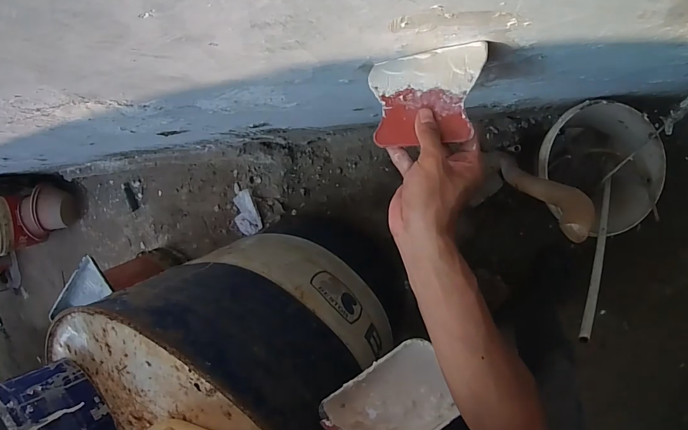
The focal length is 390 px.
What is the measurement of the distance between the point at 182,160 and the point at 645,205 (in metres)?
1.430

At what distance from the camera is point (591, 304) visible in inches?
22.48

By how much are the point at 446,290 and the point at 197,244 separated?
4.309ft

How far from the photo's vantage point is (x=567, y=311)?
1.041 meters

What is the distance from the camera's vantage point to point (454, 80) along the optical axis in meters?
0.339

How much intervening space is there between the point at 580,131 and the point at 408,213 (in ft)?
3.225

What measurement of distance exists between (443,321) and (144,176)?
149.2 cm

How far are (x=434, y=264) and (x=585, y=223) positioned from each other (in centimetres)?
21.1

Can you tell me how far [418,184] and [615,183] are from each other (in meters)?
0.843

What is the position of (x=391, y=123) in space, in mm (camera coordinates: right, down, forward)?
(44, -86, 359)

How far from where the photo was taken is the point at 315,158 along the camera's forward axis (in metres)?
1.259

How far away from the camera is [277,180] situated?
4.270 feet

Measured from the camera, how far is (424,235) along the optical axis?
0.312 m

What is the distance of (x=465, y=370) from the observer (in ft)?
1.061

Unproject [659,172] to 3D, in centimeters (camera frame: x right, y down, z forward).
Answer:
(70.7, -7.0, 66.5)

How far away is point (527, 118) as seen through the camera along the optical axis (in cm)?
107.2

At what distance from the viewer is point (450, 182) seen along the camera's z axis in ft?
1.021

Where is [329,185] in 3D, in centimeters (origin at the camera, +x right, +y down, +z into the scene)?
(-4.8, -9.4, 127.4)
